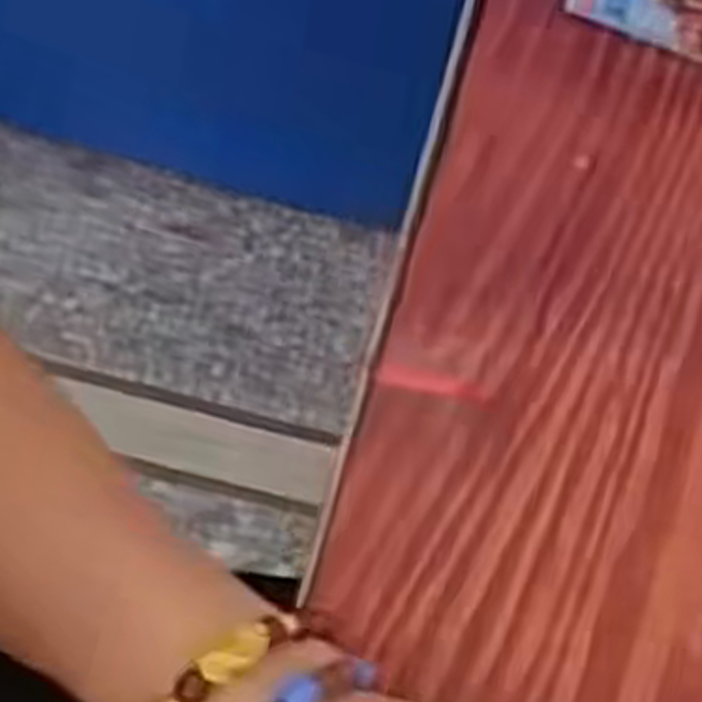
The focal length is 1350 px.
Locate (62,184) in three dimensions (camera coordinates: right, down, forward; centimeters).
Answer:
(-25.6, -14.7, 125.3)

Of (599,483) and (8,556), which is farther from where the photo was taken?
(599,483)

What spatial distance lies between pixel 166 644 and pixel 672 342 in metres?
0.221

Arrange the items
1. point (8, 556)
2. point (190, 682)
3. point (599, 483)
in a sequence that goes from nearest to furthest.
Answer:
point (190, 682)
point (8, 556)
point (599, 483)

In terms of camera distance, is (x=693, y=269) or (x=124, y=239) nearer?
(x=693, y=269)

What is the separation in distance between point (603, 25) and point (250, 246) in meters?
0.724

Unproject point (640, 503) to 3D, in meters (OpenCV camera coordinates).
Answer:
(0.096, 0.051, 0.441)

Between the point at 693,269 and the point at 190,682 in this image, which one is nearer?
the point at 190,682

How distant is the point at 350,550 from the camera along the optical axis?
0.435 metres

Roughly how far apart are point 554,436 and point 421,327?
6.1cm

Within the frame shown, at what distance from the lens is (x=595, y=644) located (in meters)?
0.429

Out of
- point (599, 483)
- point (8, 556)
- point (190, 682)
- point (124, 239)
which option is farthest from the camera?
point (124, 239)

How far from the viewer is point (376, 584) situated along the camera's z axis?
0.431 metres

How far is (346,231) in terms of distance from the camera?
1200 millimetres

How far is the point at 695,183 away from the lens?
49.1cm

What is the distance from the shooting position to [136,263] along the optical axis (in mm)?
1218

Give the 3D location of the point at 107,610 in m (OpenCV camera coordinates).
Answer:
(-0.058, 0.062, 0.328)

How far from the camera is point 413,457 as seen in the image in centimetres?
44.6

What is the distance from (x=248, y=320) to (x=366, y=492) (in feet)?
2.472

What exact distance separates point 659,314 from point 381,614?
14.4 cm

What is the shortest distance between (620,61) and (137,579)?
0.293m

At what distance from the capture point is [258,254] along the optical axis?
1.211m

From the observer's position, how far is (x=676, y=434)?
0.447m
